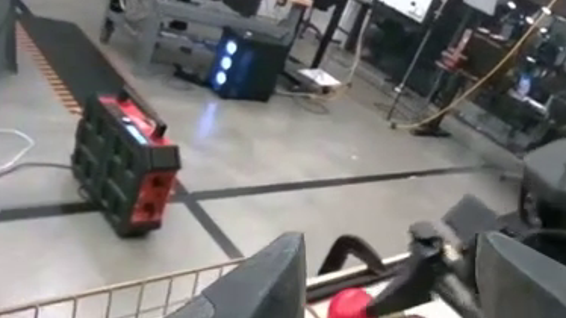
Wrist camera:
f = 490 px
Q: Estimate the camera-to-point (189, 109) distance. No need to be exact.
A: 3.4 m
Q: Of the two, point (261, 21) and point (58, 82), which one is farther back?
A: point (261, 21)
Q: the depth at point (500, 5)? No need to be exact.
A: 4.6 m
